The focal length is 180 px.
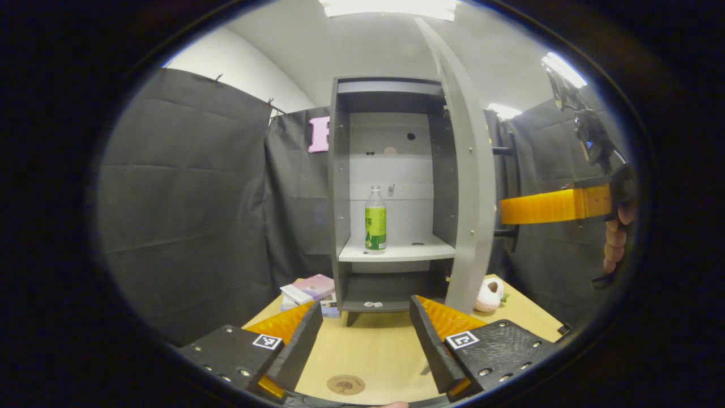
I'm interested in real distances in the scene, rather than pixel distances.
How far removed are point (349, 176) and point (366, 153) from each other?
0.142m

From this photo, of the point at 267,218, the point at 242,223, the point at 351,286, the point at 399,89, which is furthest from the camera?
the point at 267,218

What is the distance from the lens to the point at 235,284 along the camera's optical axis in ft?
2.736

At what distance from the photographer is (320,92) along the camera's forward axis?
2.430 meters

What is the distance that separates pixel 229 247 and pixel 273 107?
1.308 meters

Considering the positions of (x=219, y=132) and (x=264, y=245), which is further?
(x=264, y=245)

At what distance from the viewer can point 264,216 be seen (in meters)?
1.130

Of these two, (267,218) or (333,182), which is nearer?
(333,182)

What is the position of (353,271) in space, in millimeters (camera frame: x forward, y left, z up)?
(821, 40, -361)

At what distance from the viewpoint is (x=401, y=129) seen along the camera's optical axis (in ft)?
2.482

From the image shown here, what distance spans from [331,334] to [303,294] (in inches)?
9.14

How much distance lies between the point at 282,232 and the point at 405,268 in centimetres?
84.9

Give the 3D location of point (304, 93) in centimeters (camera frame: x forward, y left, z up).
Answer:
(228.4, 91.5, 204.2)

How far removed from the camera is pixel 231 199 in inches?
35.37

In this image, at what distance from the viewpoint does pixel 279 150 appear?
119.4 cm

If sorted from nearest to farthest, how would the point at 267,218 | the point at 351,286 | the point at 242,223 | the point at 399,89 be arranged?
1. the point at 399,89
2. the point at 351,286
3. the point at 242,223
4. the point at 267,218

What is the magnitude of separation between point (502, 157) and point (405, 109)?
2.688 feet

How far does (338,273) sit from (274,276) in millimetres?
883

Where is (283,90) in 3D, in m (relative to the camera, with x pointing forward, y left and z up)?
(1.772, 1.033, 1.736)

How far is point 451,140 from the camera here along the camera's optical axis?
0.509 metres

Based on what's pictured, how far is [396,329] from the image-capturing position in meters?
0.531

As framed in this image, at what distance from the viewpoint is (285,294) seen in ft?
2.221

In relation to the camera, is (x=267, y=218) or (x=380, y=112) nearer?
(x=380, y=112)
